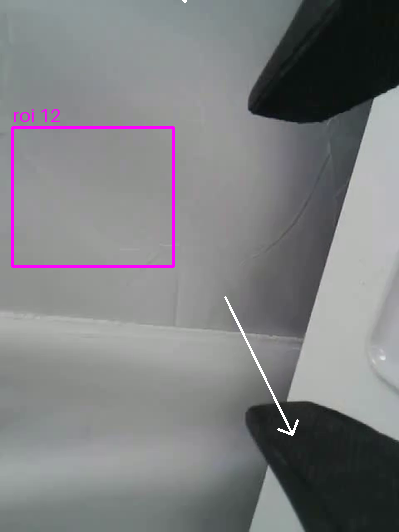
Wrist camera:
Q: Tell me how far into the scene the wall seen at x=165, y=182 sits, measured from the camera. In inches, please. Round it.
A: 21 in
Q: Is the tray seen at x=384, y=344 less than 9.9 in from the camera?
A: No
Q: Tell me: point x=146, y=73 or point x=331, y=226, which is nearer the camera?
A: Point x=146, y=73
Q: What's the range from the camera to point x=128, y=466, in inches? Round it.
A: 23 in
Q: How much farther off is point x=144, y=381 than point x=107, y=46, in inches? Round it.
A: 4 in
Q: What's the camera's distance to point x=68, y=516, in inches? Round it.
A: 22 in
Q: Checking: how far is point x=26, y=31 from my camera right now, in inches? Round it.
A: 17 in
